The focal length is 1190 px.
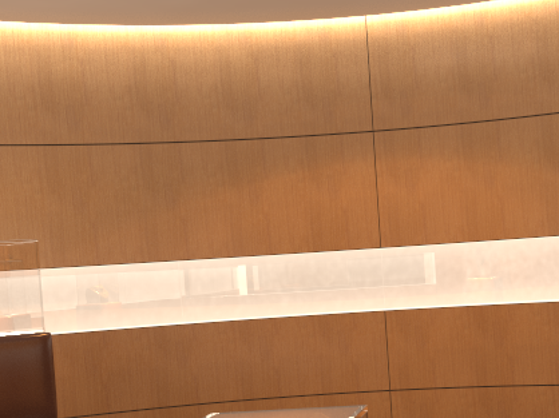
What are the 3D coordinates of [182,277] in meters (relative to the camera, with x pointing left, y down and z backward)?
(0.61, 0.44, -7.61)

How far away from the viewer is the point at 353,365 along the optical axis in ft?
24.9

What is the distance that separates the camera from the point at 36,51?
7.46 meters

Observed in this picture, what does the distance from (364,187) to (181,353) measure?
5.14ft

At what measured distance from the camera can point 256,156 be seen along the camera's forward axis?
25.2 feet

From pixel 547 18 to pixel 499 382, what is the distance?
2.27m

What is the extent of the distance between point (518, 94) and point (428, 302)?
1421 millimetres

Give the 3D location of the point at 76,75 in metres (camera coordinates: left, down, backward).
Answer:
(1.22, -0.81, -7.53)

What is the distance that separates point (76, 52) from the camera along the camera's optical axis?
7.54 meters

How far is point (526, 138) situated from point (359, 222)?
1.19 m

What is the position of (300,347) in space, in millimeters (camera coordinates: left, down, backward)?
(-133, 894, -7619)

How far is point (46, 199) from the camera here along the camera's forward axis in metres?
7.41

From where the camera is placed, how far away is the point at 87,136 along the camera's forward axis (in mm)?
7527

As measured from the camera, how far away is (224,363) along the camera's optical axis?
24.9 feet

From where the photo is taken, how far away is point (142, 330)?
753 centimetres

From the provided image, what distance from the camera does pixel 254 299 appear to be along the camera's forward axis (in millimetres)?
7644

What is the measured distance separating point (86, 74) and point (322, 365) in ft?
7.64

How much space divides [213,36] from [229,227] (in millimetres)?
1212
